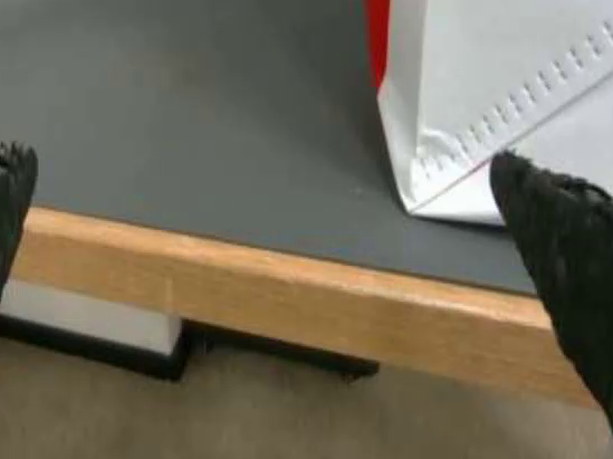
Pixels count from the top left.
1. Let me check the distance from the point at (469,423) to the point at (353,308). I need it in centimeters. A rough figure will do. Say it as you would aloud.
One hundred three centimetres.
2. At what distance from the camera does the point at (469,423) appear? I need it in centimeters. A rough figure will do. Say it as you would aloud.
One hundred seventeen centimetres.
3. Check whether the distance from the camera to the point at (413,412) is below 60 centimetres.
No.
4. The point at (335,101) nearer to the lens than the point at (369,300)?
No.
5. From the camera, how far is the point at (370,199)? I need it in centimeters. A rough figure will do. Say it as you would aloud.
Twenty-five centimetres.
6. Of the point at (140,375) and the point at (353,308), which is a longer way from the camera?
The point at (140,375).
